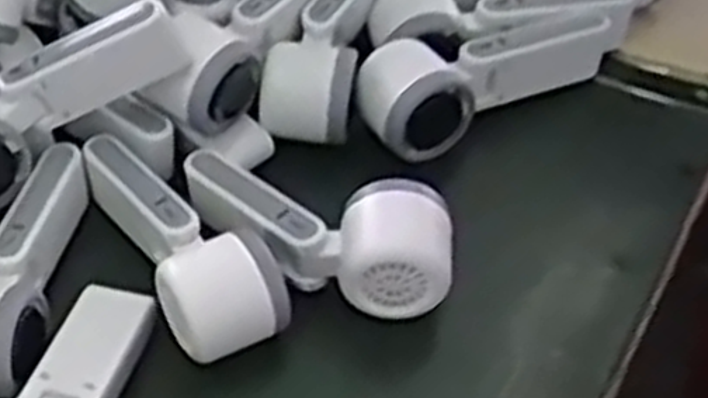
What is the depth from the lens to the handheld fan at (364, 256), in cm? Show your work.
Edge pixels: (190, 203), (454, 241)
True span across the line of sight ≈ 14.7 cm
Span in pixels = √((454 - 190)² + (241 - 203)²) = 267 px
Focal length ≈ 1120 px
Depth = focal length · true span / span in pixels = 1120 · 14.7 / 267 = 61.7 cm
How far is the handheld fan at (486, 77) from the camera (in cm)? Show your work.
Edge pixels: (371, 130), (603, 11)
True span across the line of sight ≈ 16.3 cm
Span in pixels = √((603 - 371)² + (130 - 11)²) = 261 px
Depth = focal length · true span / span in pixels = 1120 · 16.3 / 261 = 69.9 cm
